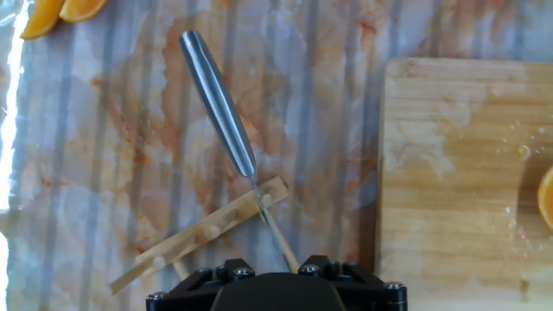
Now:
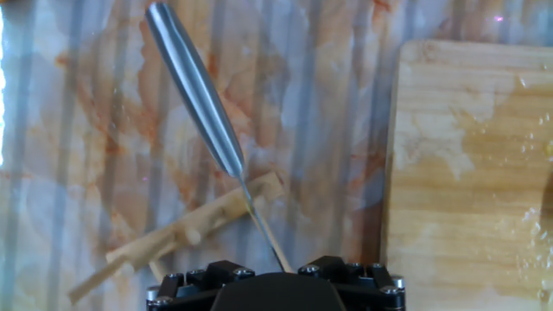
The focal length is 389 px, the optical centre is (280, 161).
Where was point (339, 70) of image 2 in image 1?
[334, 86]
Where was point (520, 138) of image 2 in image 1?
[494, 142]
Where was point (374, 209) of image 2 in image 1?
[369, 208]
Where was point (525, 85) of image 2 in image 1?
[497, 95]
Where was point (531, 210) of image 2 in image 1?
[507, 207]
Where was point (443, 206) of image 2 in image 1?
[429, 203]
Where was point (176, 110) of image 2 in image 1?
[194, 123]
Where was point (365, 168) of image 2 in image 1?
[360, 172]
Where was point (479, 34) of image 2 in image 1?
[454, 51]
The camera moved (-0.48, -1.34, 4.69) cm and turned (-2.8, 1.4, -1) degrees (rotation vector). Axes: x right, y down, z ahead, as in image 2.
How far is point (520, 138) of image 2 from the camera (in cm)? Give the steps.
Match in image 1: (494, 142)
Lens distortion: small
Corrected for the turn = (494, 142) rotated by (2.8, -1.4, 1) degrees = (483, 127)
Shift in x = 483 - 520 = -37 px
Pixels from centre = 483 - 280 = 203 px
Depth = (focal length × move right - pixels from centre × move ahead) / shift = (389 × (-0.48) - 203 × 4.69) / (-37) = (-186.72 - 952.07) / (-37) = -1138.79 / (-37) = 30.8 cm
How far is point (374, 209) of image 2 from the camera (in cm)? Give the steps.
Match in image 1: (369, 208)
Lens distortion: small
Corrected for the turn = (369, 208) rotated by (2.8, -1.4, 1) degrees = (358, 190)
Shift in y = 190 - 209 = -19 px
Pixels from centre = 190 - 161 = 29 px
Depth = (focal length × move down - pixels from centre × move ahead) / shift = (389 × (-1.34) - 29 × 4.69) / (-19) = (-521.26 - 136.01) / (-19) = -657.27 / (-19) = 34.6 cm
